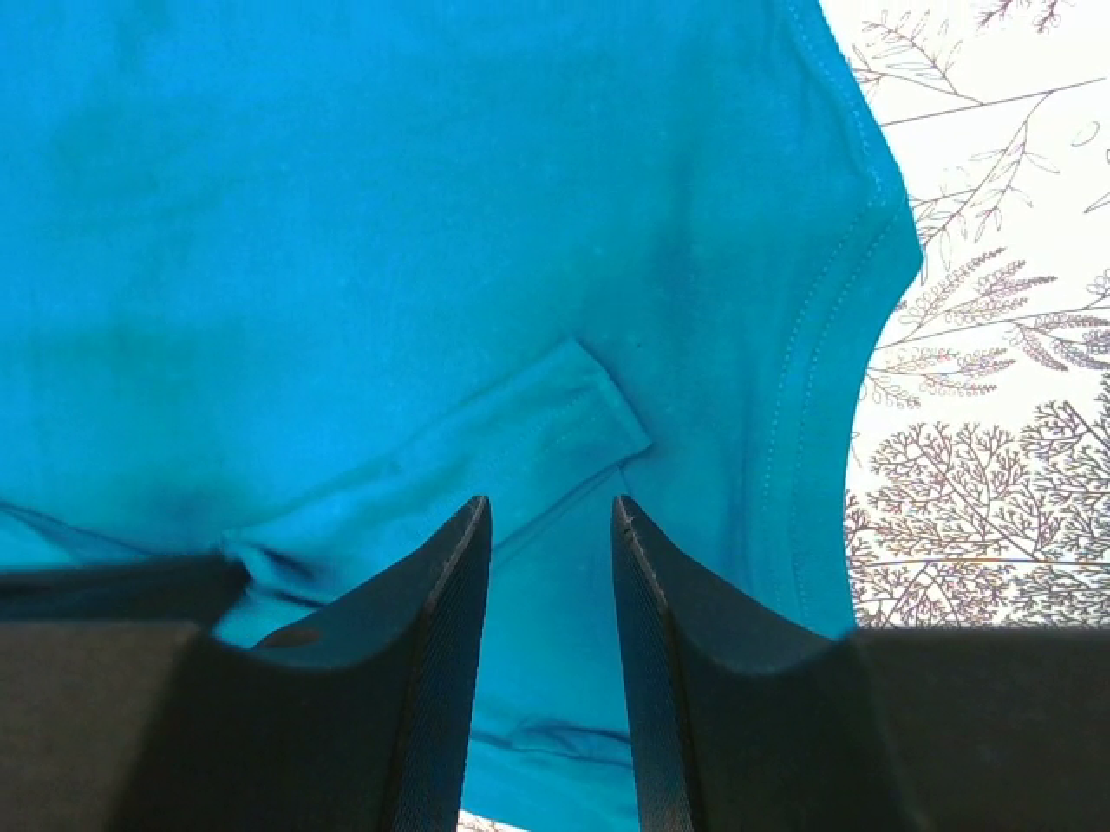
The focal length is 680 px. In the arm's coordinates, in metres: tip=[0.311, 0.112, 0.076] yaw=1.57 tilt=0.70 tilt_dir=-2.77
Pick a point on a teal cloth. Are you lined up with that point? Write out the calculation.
Teal cloth: pixel (356, 267)
Spot straight below the gripper: (611, 442)
Error right in the image: about -0.083 m
Error up in the image: about 0.052 m
Image right, in the arm's axes = (cos(yaw), sin(yaw)) = (cos(1.57), sin(1.57)) = (0.001, 1.000)
Image up, in the arm's axes = (-sin(yaw), cos(yaw)) = (-1.000, 0.001)
Move = error right * image right + error up * image up = -0.083 * (0.001, 1.000) + 0.052 * (-1.000, 0.001) = (-0.052, -0.083) m
Goal = tip + move = (0.311, 0.112) + (-0.052, -0.083) = (0.259, 0.029) m
Length of the move = sqrt((-0.052)^2 + (-0.083)^2) = 0.098 m
Lined up (within 0.02 m)? 0.098 >= 0.02, so no
